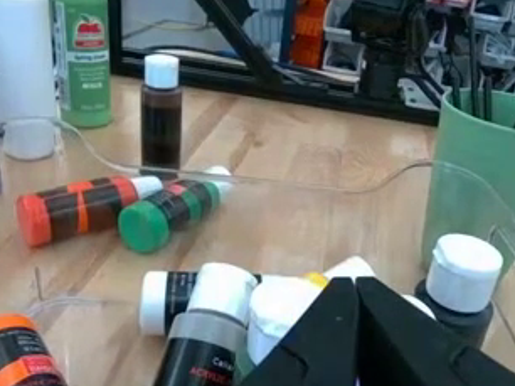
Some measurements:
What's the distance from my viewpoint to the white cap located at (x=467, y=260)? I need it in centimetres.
Maybe 21.0cm.

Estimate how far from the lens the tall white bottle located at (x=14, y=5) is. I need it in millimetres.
Approximately 407mm.

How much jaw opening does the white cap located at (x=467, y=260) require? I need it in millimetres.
Probably around 24mm.

